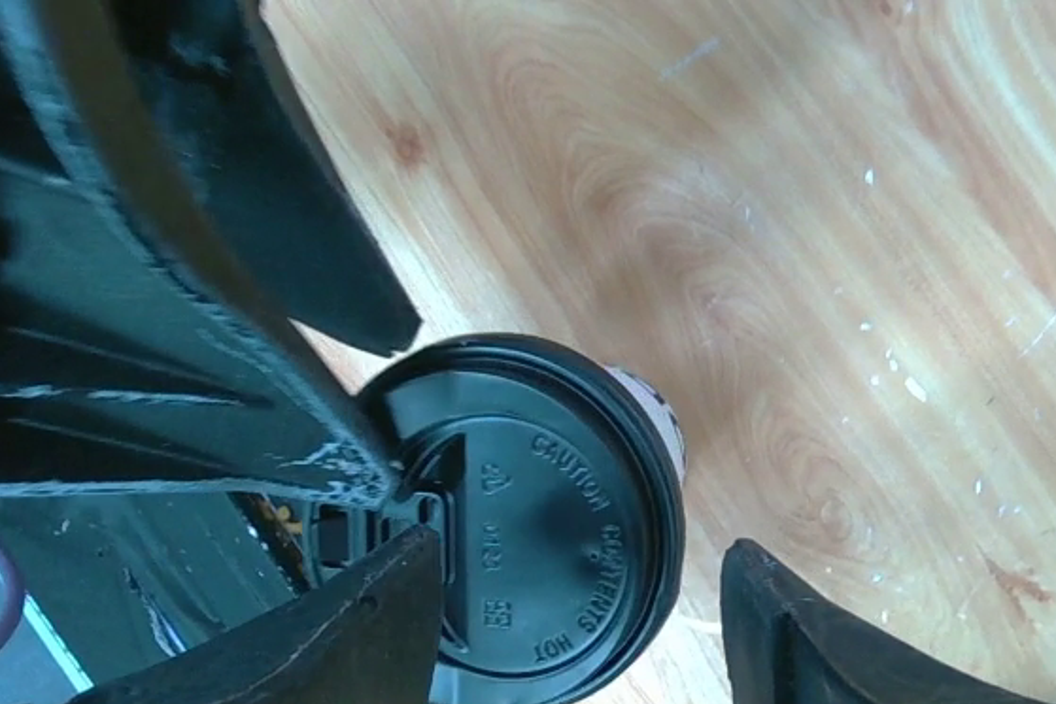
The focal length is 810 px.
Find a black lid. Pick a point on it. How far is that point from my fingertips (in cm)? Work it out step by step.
Where the fingertips would meet: at (579, 546), depth ~ 14.9 cm
Black lid: at (539, 470), depth ~ 17.7 cm
Forward = object depth - fingertip depth = 17.7 - 14.9 = 2.8 cm
Right of the fingertips ~ -1.0 cm
Down from the fingertips ~ -1.3 cm
Total distance = sqrt(forward**2 + right**2 + down**2) = sqrt(2.8**2 + (-1.0)**2 + (-1.3)**2) = 3.2 cm
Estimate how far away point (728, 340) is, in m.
0.279
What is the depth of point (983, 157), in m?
0.251
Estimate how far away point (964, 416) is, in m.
0.265
